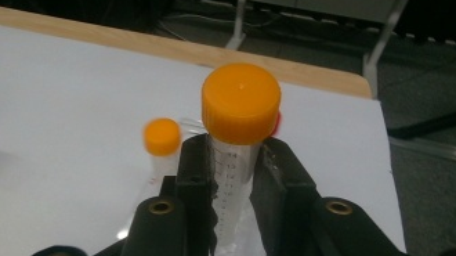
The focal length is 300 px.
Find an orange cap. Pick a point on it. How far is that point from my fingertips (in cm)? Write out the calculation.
Where the fingertips would meet: pixel (226, 162), depth ≈ 11.2 cm
Orange cap: pixel (241, 93), depth ≈ 6.2 cm
Ahead = object depth - fingertip depth = 6.2 - 11.2 = -5.0 cm
Right of the fingertips ≈ -0.1 cm
Down from the fingertips ≈ -1.7 cm
Total distance = sqrt(ahead^2 + right^2 + down^2) = sqrt((-5.0)^2 + (-0.1)^2 + (-1.7)^2) = 5.3 cm
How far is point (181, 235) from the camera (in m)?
0.062
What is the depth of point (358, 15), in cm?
151.0
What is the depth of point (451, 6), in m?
1.691
